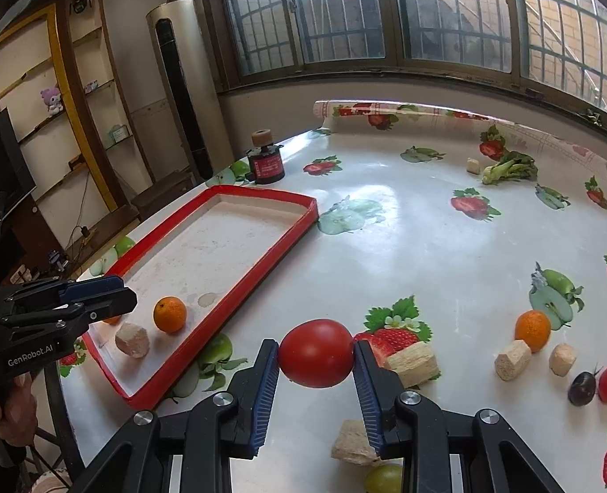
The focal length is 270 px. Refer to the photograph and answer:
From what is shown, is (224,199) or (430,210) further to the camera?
(224,199)

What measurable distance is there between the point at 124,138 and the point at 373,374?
2.200m

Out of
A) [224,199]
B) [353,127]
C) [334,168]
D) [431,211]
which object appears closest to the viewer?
[431,211]

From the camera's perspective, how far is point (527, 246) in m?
0.249

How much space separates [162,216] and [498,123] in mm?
669

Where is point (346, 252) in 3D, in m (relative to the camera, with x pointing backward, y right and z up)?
(-0.293, 0.046, -0.006)

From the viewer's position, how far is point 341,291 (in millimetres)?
250

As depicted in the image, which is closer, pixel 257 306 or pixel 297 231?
pixel 257 306

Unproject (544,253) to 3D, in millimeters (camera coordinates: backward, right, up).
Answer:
(-235, 292, 2)

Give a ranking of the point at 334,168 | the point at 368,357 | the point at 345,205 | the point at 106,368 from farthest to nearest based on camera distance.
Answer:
the point at 334,168, the point at 345,205, the point at 106,368, the point at 368,357

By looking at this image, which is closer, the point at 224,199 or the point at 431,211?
the point at 431,211

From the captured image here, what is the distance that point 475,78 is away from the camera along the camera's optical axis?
0.915m

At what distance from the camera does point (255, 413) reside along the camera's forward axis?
6.7cm

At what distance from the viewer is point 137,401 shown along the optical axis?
0.159 m

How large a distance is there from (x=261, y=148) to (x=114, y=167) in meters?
1.856

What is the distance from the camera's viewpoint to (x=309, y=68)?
4.969 ft

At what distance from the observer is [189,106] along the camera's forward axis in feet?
5.346

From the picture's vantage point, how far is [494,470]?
0.034 m

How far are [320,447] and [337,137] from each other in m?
0.615

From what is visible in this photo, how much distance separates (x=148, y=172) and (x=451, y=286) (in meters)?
2.168

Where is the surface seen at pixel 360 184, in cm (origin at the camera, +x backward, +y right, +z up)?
(-40.9, 8.7, 9.7)

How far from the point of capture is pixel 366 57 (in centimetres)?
131.5

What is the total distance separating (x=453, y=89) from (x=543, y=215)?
1.025 meters
